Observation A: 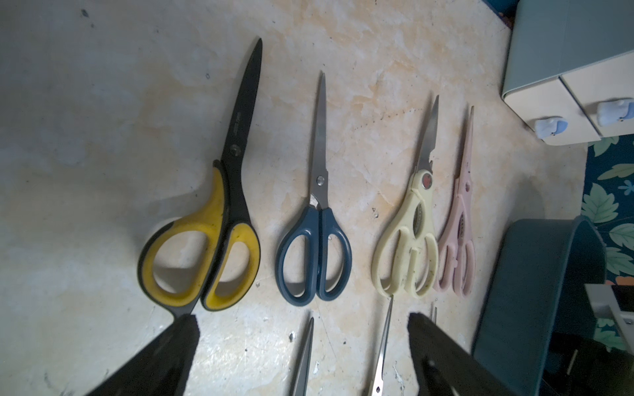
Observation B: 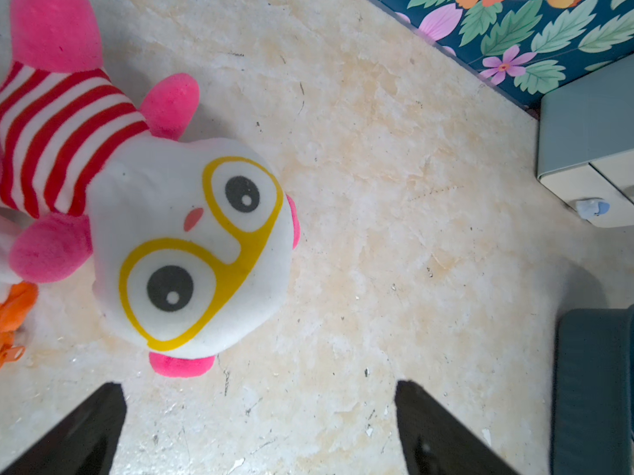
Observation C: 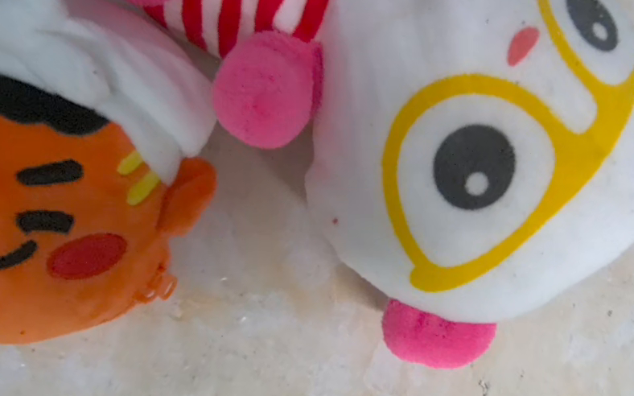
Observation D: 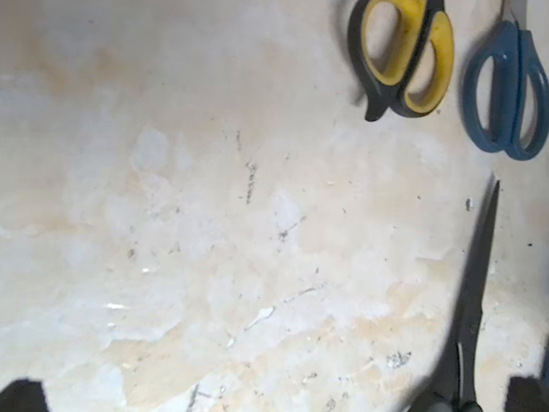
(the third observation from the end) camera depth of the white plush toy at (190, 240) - 0.127 metres
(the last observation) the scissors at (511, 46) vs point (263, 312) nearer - point (263, 312)
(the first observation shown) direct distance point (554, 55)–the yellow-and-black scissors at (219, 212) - 0.391 metres
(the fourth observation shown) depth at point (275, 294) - 0.221 metres
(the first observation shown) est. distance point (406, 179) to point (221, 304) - 0.194 metres
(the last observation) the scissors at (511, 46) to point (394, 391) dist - 0.182 metres
